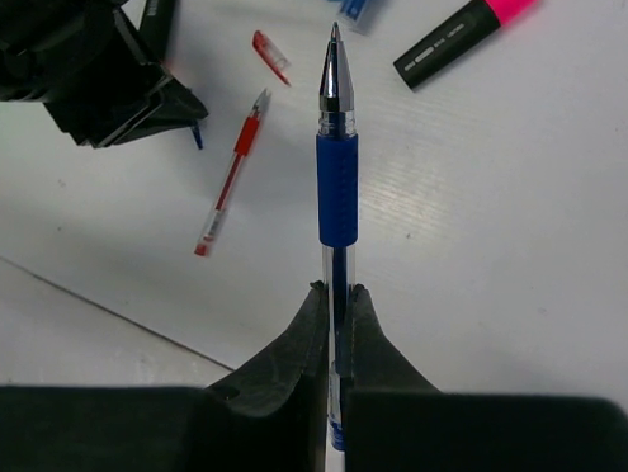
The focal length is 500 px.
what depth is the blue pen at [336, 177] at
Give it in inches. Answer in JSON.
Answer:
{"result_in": 4.9}
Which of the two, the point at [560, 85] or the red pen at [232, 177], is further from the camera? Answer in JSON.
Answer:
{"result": "red pen at [232, 177]"}
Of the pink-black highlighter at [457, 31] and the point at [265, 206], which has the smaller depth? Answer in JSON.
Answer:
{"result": "pink-black highlighter at [457, 31]"}
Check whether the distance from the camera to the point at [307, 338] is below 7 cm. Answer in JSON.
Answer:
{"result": false}
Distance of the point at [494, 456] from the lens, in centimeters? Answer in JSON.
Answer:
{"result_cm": 3.0}
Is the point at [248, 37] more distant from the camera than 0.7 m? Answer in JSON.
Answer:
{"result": false}
